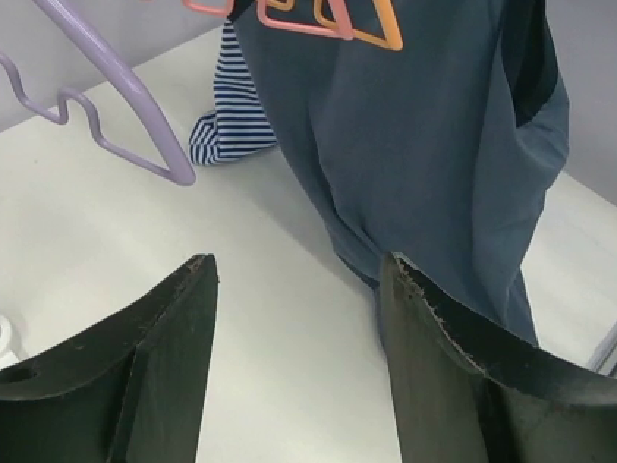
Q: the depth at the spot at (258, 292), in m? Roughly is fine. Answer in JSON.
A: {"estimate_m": 0.64}
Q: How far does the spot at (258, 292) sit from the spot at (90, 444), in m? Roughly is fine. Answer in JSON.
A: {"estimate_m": 0.58}
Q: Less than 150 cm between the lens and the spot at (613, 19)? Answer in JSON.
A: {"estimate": true}
